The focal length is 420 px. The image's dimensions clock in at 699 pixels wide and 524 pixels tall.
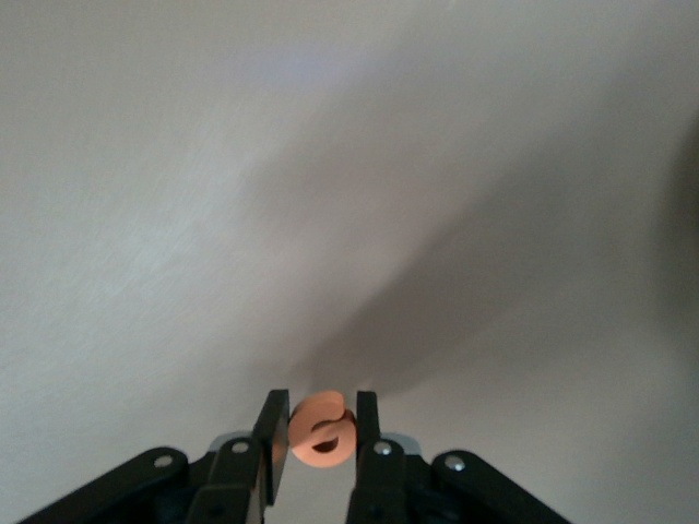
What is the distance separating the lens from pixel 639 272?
0.181 meters

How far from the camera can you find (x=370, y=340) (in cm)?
18.2

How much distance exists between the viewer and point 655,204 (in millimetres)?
176

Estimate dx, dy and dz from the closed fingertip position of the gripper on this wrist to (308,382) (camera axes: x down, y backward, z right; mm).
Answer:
(-8, -21, -8)

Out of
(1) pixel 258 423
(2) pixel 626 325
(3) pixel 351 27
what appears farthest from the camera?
(2) pixel 626 325

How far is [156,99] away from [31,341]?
4.49 inches

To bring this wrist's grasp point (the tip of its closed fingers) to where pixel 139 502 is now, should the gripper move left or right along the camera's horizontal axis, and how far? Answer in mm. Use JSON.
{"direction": "left", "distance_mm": 39}

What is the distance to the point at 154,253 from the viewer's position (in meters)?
0.172

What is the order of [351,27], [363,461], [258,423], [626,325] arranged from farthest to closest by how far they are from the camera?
[626,325]
[351,27]
[258,423]
[363,461]

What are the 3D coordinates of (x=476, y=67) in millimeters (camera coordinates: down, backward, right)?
(-77, -164, 49)

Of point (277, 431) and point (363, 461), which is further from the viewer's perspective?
point (277, 431)

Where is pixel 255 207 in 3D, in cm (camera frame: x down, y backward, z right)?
(-2.2, -17.0, -3.9)

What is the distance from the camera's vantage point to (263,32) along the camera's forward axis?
0.521ft

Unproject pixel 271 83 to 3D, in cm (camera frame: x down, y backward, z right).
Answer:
(-6.9, -16.2, -3.1)

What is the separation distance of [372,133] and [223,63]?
63mm

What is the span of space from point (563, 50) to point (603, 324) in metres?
0.116

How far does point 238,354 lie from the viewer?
0.593 ft

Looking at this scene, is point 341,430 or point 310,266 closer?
point 341,430

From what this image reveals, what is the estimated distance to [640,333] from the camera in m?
0.187

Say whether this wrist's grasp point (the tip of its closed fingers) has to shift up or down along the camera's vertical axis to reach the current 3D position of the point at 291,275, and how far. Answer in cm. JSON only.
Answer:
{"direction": "up", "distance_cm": 5.5}

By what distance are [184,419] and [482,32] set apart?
0.665 feet

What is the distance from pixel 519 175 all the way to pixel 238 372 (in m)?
0.144

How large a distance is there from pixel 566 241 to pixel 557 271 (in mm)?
13

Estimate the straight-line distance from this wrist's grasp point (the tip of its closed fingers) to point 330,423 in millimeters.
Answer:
17

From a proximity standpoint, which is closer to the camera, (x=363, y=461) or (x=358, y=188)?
(x=363, y=461)

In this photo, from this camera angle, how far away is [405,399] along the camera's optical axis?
188 millimetres

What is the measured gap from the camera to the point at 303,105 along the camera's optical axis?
0.164m
